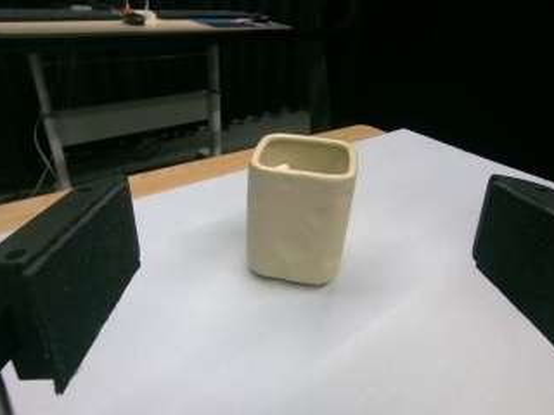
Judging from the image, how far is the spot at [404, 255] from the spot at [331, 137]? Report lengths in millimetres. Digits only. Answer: 381
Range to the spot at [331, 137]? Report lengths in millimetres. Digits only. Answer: 710
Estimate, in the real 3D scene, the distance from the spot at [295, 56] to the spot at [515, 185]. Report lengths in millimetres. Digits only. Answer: 2852
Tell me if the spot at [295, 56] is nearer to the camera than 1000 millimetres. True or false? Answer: False
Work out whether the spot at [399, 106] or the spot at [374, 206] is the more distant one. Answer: spot at [399, 106]
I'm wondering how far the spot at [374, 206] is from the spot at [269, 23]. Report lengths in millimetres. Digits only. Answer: 1330
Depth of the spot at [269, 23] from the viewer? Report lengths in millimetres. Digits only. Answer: 1541
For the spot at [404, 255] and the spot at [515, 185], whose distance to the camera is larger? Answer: spot at [404, 255]
